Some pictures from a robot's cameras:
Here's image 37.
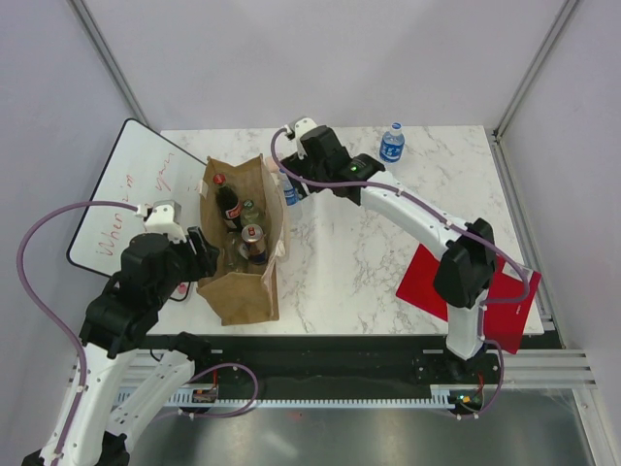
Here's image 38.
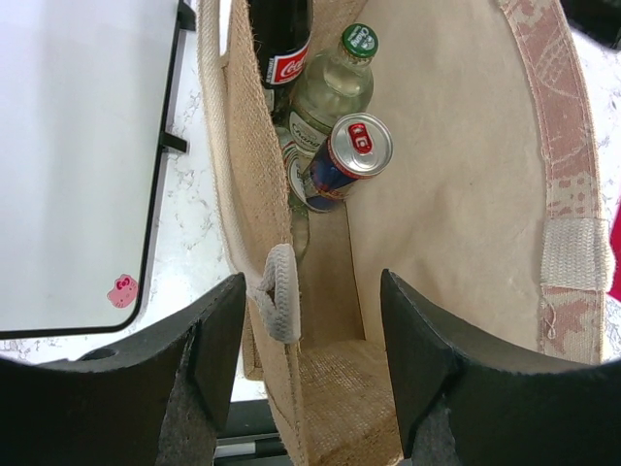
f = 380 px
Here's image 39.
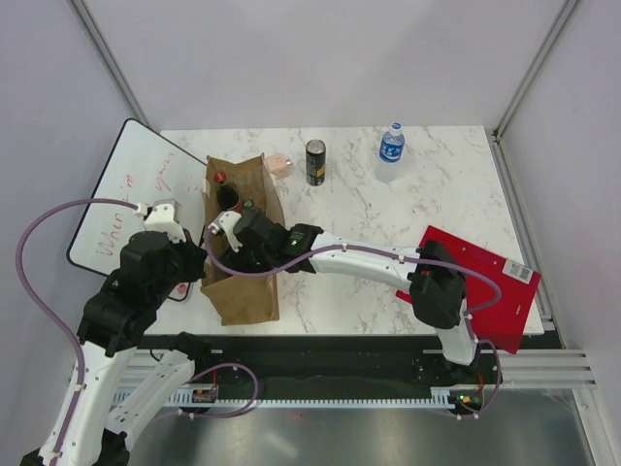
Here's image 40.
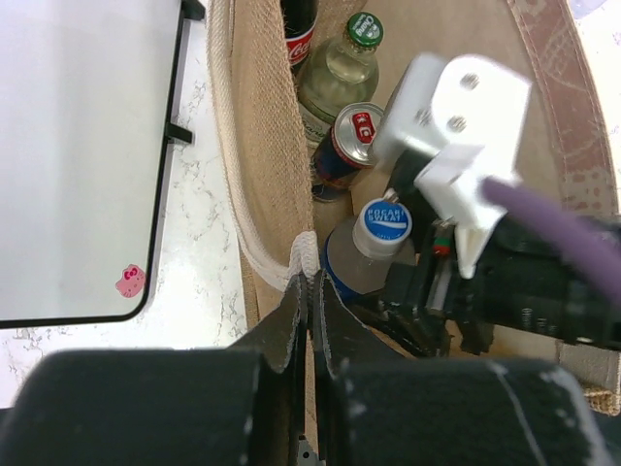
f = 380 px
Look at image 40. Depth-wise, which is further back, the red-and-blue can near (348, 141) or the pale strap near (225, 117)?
the red-and-blue can

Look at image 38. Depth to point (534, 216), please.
214 mm

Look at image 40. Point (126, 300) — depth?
332 mm

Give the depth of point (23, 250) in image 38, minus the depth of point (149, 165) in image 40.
-93 mm

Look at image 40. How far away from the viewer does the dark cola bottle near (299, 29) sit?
276 mm

